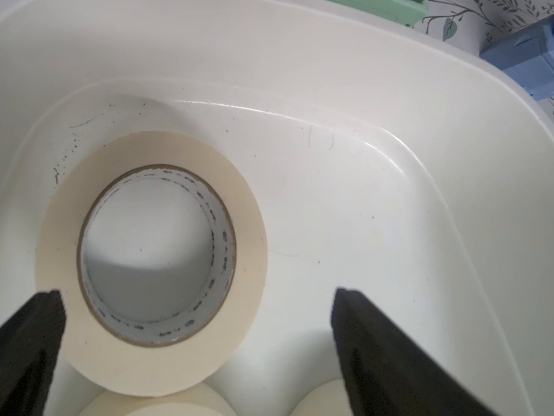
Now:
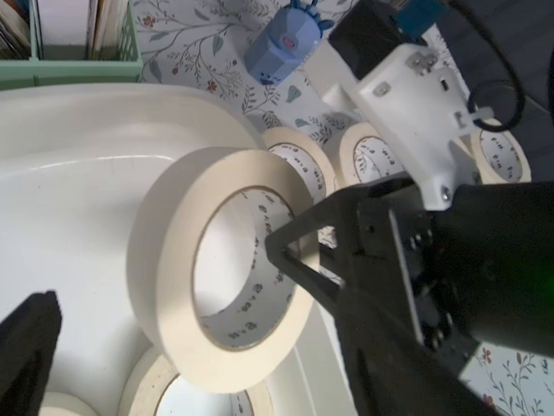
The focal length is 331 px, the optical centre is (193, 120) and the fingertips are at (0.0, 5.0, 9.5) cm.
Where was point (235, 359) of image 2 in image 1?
out of view
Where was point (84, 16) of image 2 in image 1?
out of view
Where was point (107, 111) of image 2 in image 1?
[365, 56]
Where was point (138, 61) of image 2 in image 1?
[422, 3]
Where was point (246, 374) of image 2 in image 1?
out of view
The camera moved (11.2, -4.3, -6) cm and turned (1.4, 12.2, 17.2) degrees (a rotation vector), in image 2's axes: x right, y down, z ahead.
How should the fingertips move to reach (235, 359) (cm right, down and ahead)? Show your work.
In image 1: out of view, so can't triangulate
Depth by eye ~ 16.9 cm
Right of the camera ~ 2.2 cm
Down from the camera ~ 11.4 cm
Offset = (right, down, depth) - fingertips = (2.2, 11.4, 16.9) - (0.0, 5.0, 9.5) = (2.2, 6.4, 7.4) cm
Is that point where the fingertips would close? no
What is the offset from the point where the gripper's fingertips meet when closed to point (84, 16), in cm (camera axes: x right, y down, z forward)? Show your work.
In image 1: out of view, so can't triangulate
Depth by eye ~ 28.6 cm
Right of the camera ~ -9.4 cm
Down from the camera ~ -8.4 cm
Offset = (right, down, depth) - fingertips = (-9.4, -8.4, 28.6) - (0.0, 5.0, 9.5) = (-9.4, -13.4, 19.1) cm
Is that point where the fingertips would close? no
